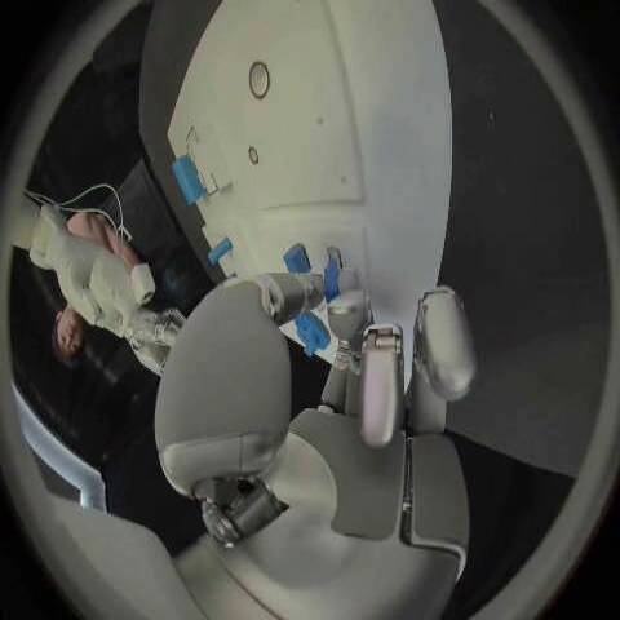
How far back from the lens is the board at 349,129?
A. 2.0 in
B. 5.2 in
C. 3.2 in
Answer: C
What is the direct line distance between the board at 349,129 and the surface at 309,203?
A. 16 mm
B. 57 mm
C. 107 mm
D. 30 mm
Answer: B
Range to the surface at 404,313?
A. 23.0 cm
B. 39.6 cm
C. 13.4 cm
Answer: C
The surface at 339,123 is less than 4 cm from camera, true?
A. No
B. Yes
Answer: A
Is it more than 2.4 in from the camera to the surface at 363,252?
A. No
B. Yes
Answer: B
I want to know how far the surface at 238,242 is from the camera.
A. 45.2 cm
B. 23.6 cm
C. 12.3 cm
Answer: B
